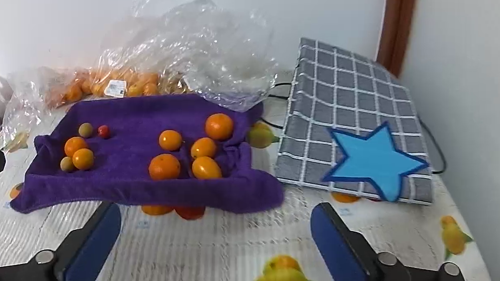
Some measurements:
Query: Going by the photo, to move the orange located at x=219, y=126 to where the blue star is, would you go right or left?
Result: right
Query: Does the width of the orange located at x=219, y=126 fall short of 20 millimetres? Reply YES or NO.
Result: NO.
